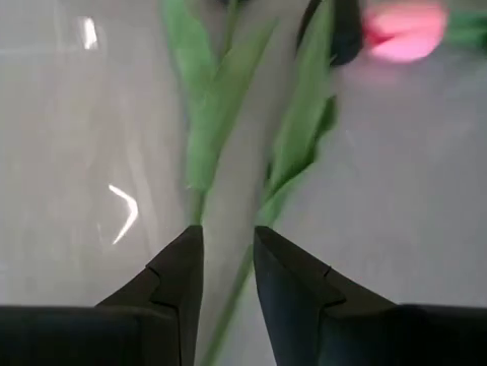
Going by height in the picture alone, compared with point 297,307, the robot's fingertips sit higher.
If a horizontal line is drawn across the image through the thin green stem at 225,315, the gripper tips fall above it.
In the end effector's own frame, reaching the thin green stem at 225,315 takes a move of 0.001 meters to the left, 0.037 meters down and 0.008 meters forward.
